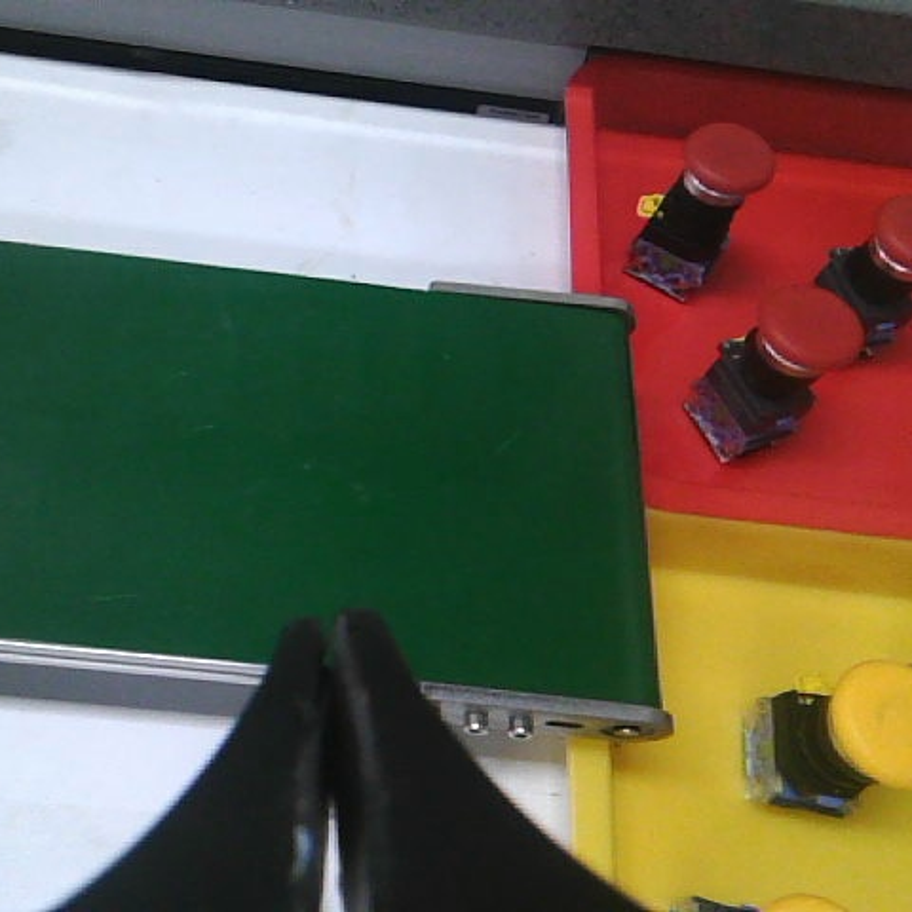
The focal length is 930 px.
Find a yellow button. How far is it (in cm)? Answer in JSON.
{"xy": [886, 711], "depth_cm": 28.2}
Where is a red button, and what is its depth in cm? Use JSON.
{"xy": [728, 156], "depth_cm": 38.5}
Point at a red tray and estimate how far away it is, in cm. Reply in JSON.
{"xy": [859, 470], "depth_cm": 40.4}
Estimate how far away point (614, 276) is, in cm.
45.0
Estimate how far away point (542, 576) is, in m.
0.30
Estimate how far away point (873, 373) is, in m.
0.43
